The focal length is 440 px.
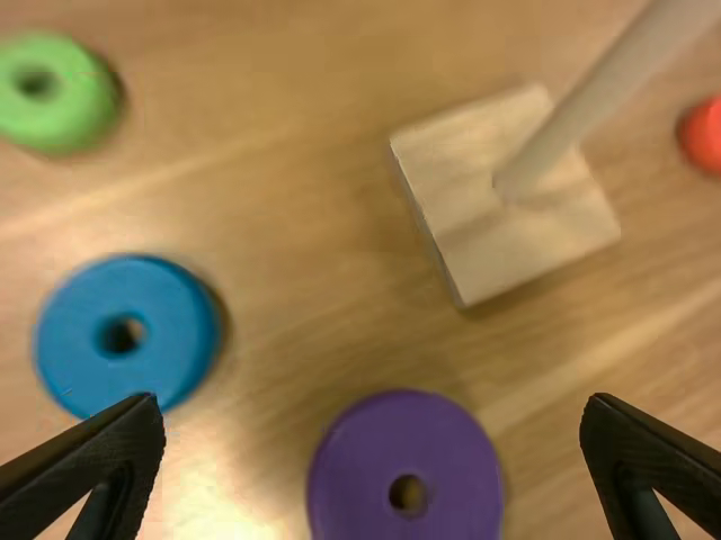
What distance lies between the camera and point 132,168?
0.20 metres

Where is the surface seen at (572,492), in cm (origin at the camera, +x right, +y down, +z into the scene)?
(9.0, 9.8, 18.9)

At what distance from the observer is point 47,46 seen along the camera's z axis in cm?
19.1

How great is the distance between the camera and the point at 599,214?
0.20m

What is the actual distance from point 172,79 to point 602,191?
223mm

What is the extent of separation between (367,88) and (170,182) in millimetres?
108

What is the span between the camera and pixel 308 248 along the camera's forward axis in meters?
0.20

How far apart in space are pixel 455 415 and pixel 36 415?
0.17 metres

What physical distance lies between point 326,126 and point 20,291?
0.505 ft

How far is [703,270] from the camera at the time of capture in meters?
0.22

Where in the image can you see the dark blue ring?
[79,339]

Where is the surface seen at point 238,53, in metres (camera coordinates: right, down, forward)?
(-0.064, -0.109, 0.222)

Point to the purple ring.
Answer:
(406, 451)

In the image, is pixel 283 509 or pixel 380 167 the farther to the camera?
pixel 380 167

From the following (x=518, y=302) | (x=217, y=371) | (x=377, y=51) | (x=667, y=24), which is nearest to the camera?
(x=667, y=24)

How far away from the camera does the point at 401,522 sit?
0.16 metres

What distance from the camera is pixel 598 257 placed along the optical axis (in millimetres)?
216

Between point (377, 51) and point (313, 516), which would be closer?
point (313, 516)

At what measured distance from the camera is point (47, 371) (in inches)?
6.38
